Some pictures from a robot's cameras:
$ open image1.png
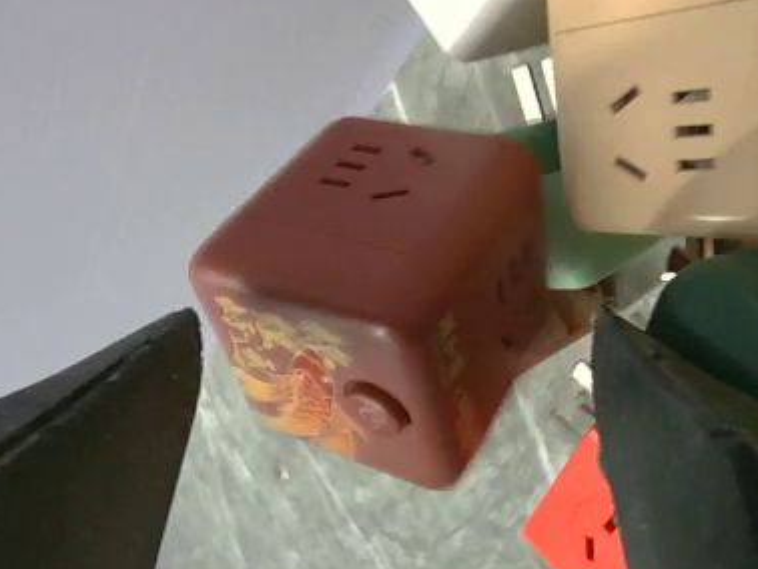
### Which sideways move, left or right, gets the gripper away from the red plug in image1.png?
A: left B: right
A: left

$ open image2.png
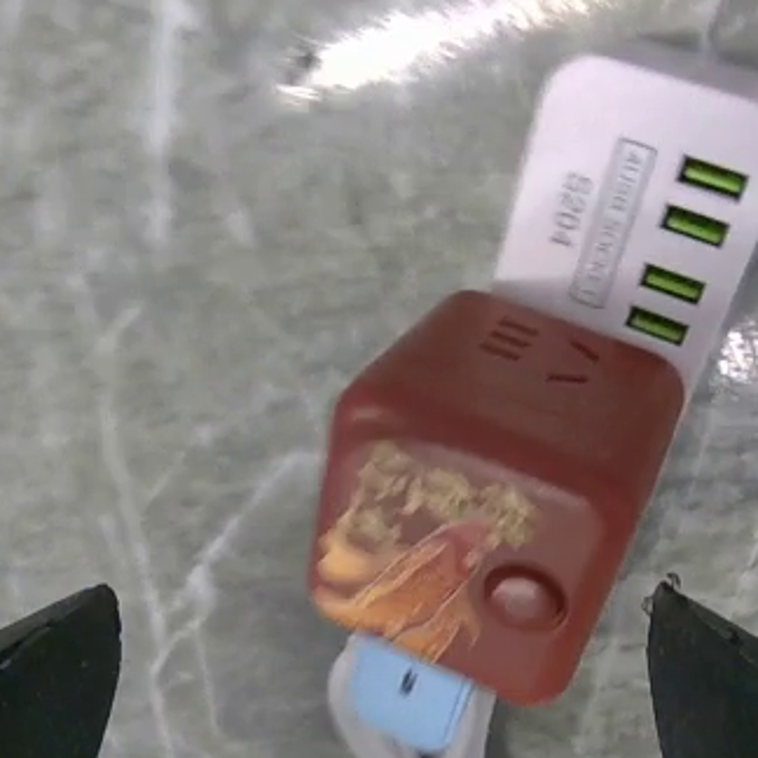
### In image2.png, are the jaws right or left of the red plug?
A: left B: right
A: left

